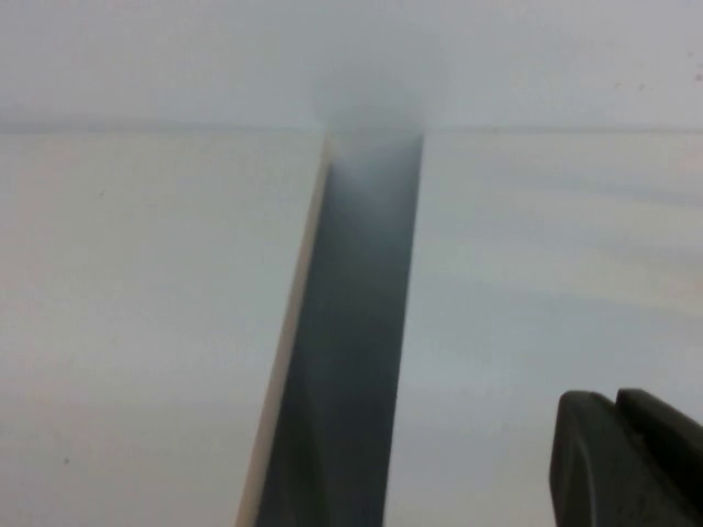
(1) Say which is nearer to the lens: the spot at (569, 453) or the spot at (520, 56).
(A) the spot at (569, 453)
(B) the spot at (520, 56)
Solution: A
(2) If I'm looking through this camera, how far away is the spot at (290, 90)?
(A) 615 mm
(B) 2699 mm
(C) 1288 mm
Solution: A
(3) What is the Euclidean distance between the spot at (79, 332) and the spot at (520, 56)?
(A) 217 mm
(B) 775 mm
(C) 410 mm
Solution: C
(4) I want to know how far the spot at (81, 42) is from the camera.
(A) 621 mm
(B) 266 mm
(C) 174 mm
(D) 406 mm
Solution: A
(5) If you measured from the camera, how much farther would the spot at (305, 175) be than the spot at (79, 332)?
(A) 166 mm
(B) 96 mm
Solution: A
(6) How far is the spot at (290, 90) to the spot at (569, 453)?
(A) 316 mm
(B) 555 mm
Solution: B
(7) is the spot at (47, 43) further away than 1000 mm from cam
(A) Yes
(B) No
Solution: B
